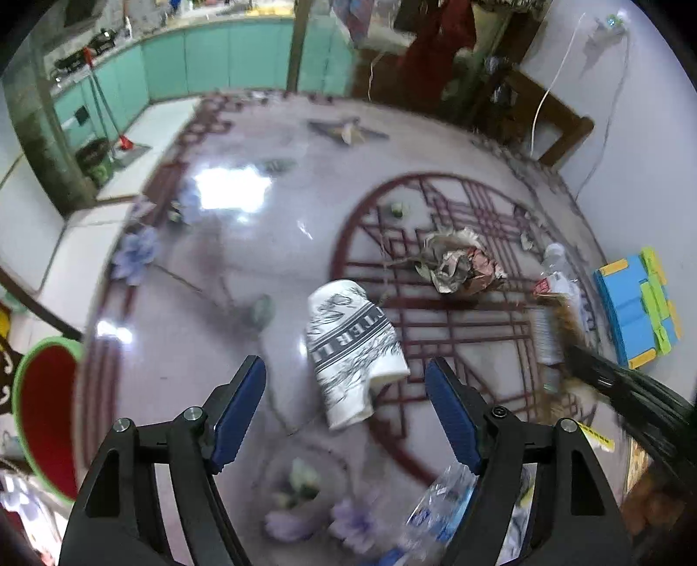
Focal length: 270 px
[request] Measure the surface at (167, 353) to the surface at (456, 264), straight line. Reply in plain English.
[reply] Going straight from the surface at (167, 353) to the surface at (456, 264) covers 25.4cm.
[request] Pick the farther one: the surface at (361, 310) or the surface at (145, 191). Reply in plain English.
[reply] Of the surface at (361, 310) and the surface at (145, 191), the camera is farther from the surface at (145, 191).
[request] How far away does the surface at (194, 168) sit from the point where this was shot? Reply in plain English.
[reply] The surface at (194, 168) is at a depth of 27.2cm.
